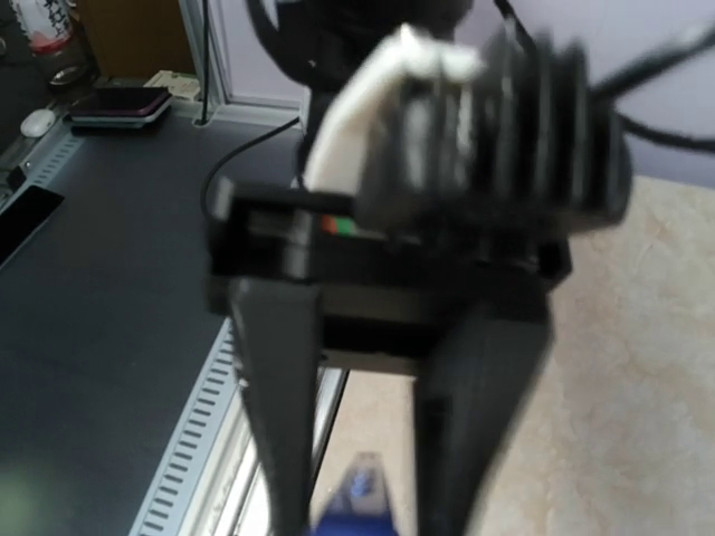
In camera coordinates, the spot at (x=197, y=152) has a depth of 0.729 m.
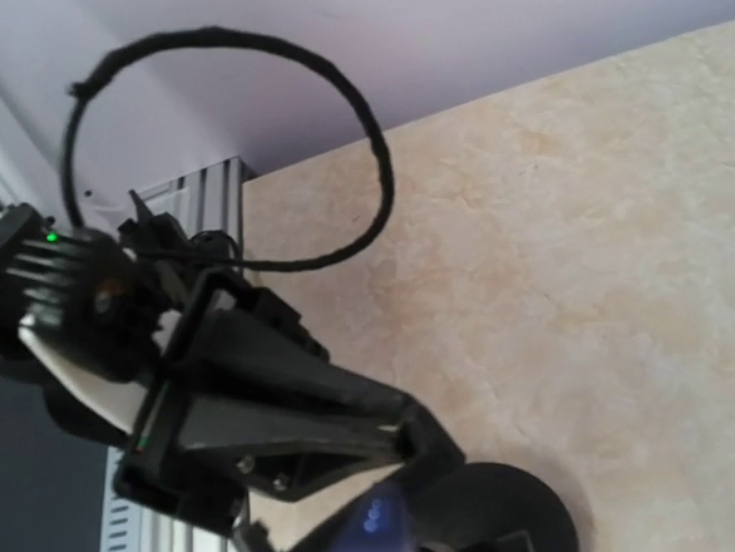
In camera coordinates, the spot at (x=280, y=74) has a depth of 0.654 m.
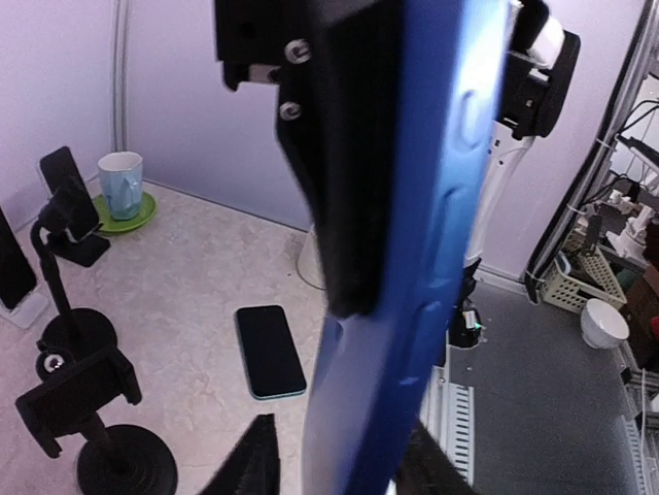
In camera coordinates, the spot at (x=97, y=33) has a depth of 0.566 m.
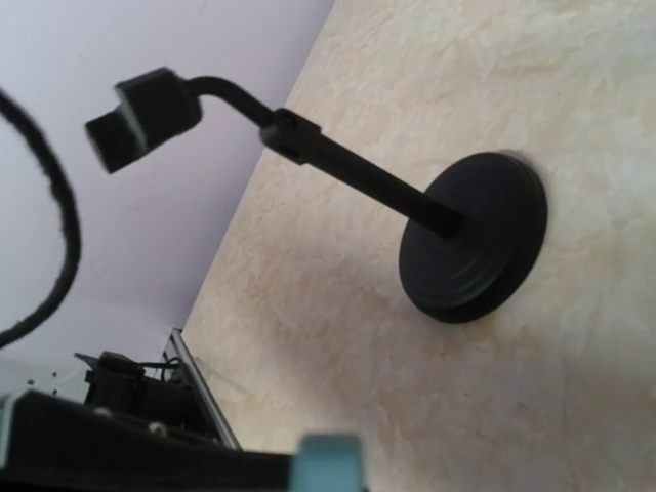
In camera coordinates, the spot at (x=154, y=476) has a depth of 0.102 m.
